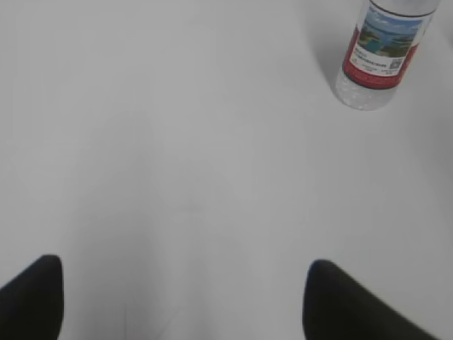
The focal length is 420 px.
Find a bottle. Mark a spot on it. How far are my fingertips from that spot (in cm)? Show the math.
Where the fingertips would meet: at (187, 276), depth ≈ 12.0 cm
Bottle: at (400, 2), depth ≈ 36.1 cm
Ahead = object depth − fingertip depth = 36.1 − 12.0 = 24.1 cm
Right of the fingertips ≈ 18.6 cm
Down from the fingertips ≈ -17.1 cm
Straight-line distance = √(ahead² + right² + down²) = √(24.1² + 18.6² + (-17.1)²) = 34.9 cm
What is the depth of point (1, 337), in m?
0.081
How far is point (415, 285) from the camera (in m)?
0.334
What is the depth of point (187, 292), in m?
0.342
